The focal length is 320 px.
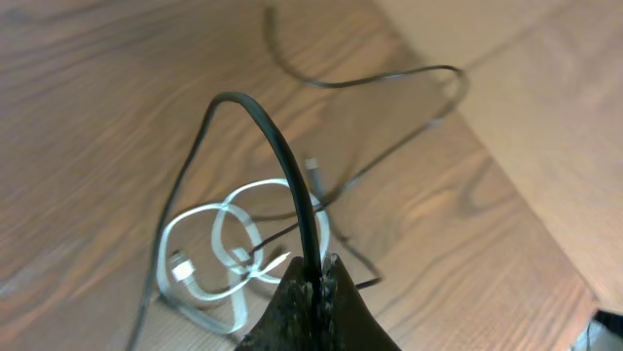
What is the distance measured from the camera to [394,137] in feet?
1.370

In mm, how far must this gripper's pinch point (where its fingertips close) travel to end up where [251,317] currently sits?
281

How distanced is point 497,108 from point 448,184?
0.370 feet

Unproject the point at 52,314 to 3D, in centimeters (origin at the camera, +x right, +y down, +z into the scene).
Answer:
(-24.7, 13.5, 30.1)

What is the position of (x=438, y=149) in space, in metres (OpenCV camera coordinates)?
(0.177, -0.033, 0.430)

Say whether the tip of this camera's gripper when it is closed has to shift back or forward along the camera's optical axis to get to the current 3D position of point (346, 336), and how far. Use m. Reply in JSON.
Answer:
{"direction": "back", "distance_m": 0.037}

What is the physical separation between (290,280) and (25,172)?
1.201ft

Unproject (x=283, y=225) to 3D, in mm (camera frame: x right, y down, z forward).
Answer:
(-29, 60, 366)

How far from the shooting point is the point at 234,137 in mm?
370

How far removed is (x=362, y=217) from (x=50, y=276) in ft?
1.092

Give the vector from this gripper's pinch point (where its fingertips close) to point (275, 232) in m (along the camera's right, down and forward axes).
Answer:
(-0.037, 0.032, 0.268)

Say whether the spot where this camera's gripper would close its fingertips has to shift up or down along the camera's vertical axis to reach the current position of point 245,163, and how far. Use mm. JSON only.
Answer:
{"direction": "up", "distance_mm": 47}

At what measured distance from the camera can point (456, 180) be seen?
16.83 inches

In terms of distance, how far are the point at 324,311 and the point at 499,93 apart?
407 millimetres

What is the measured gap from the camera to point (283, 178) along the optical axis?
37.5 cm

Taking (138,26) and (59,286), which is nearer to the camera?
(59,286)

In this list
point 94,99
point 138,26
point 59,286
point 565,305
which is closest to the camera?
point 59,286

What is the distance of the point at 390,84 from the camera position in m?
0.430

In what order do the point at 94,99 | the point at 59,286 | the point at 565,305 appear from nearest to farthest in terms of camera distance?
1. the point at 59,286
2. the point at 94,99
3. the point at 565,305

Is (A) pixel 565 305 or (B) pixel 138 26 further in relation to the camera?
(A) pixel 565 305

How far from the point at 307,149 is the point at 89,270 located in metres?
0.263

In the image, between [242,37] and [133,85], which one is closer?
[133,85]

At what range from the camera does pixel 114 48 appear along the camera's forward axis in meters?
0.356

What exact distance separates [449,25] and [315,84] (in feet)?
0.577

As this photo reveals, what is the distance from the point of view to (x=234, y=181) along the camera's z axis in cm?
36.2

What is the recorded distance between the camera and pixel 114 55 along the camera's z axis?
355mm

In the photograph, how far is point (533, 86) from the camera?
344 mm
